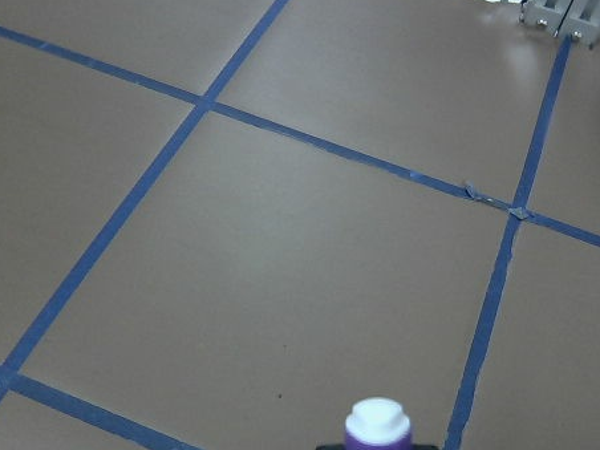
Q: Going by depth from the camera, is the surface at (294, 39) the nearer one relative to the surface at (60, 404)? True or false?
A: false
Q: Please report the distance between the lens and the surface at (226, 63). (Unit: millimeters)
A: 508 millimeters
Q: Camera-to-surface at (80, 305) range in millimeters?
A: 372 millimeters
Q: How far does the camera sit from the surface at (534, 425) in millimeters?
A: 342 millimeters
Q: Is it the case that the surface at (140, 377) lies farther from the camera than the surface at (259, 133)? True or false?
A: false
